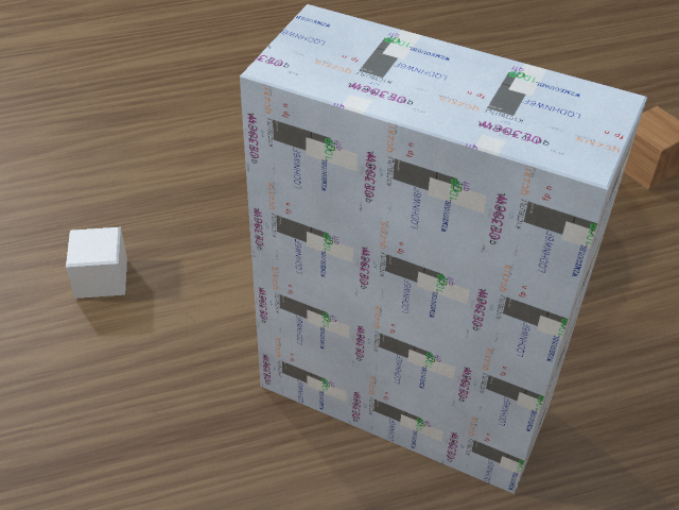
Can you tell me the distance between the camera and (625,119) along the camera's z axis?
1.161 ft

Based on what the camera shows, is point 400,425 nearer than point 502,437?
No

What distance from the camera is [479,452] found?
18.41 inches

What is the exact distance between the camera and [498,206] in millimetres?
355

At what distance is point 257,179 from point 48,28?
435mm

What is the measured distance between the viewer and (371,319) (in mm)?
435

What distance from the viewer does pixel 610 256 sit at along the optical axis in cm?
59.5

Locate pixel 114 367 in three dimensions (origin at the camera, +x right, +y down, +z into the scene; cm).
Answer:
(-12.7, 6.3, 52.8)

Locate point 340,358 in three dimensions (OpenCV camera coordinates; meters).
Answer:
(0.000, 0.051, 0.468)

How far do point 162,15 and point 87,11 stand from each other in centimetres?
6.4

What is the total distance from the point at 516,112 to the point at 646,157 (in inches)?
11.93

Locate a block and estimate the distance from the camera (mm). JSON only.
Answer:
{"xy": [97, 262], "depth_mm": 542}

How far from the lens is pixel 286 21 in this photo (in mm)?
772

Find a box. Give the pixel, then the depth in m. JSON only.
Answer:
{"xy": [423, 232], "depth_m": 0.382}

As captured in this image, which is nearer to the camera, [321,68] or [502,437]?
[321,68]

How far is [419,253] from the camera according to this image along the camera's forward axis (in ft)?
1.284

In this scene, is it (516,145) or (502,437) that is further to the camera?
(502,437)

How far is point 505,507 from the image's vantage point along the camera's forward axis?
474mm
